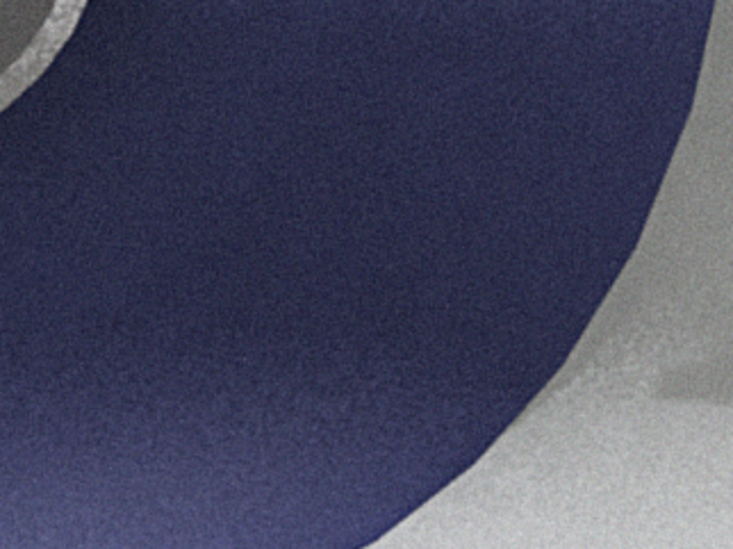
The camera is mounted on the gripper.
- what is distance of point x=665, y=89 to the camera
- Looks like 144 millimeters.
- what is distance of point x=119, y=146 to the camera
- Looks like 173 millimeters.
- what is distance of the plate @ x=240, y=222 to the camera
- Looks like 174 millimeters.
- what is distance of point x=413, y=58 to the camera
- Looks like 159 millimeters.
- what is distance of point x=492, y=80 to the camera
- Looks like 155 millimeters.
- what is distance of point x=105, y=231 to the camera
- Looks like 177 millimeters.
